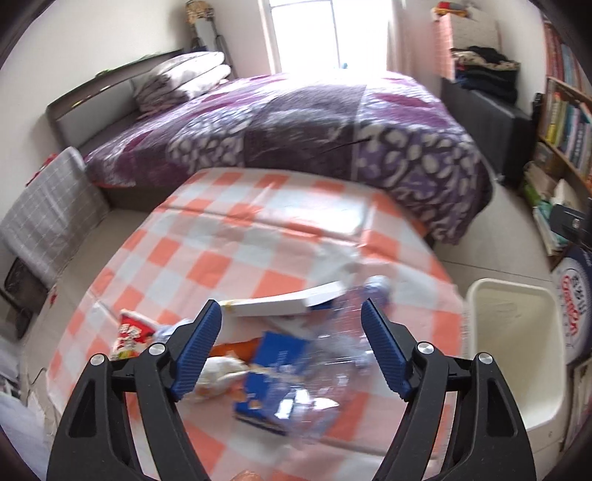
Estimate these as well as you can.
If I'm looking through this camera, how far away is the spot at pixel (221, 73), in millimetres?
1431 mm

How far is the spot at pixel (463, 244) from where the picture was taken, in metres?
0.586 m

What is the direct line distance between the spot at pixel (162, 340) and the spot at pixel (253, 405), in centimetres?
11.6 cm

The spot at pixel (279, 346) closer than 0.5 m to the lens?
Yes

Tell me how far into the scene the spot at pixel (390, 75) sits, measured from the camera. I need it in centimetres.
102.6 cm

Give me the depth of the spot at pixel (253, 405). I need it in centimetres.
17.3 cm

